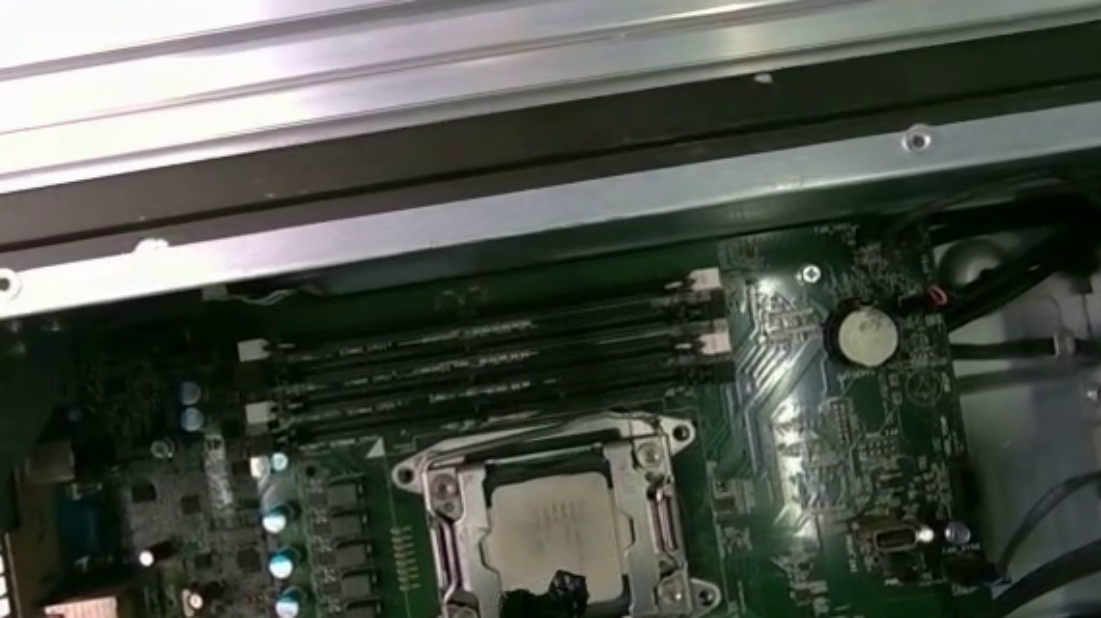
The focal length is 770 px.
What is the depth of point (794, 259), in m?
0.266
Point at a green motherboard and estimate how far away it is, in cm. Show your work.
Position in the image: (333, 472)
Edge pixels: (132, 581), (961, 493)
Apparent span = sqrt((961 - 132)**2 + (581 - 493)**2) = 834 px
Actual span ~ 28.5 cm
Depth = focal length * actual span / apparent span = 770 * 28.5 / 834 = 26.3 cm
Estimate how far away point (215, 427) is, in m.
0.267
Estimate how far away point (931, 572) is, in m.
0.262
